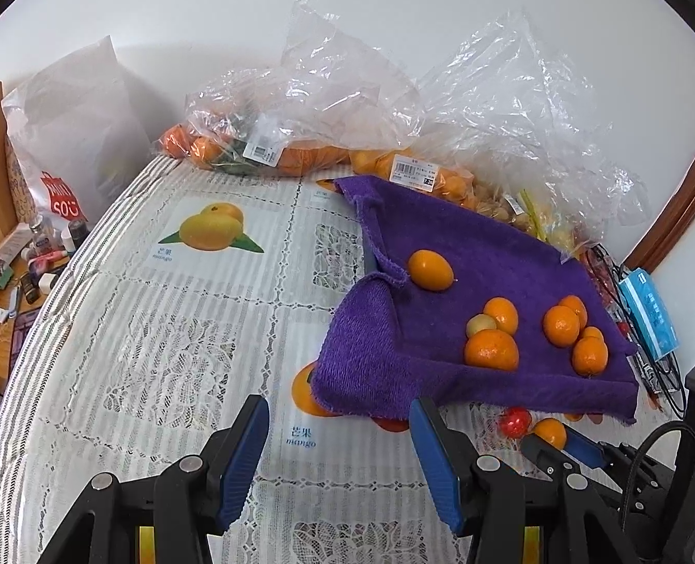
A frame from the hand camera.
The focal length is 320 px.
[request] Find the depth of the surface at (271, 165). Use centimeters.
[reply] 29.9 cm
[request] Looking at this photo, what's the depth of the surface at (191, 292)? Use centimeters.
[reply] 20.7 cm
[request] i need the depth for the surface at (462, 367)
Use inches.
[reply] 7.0 in
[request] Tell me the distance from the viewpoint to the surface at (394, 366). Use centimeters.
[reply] 16.9 cm
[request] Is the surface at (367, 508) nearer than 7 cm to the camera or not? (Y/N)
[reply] N
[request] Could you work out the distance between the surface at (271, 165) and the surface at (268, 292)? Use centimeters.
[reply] 14.7 cm
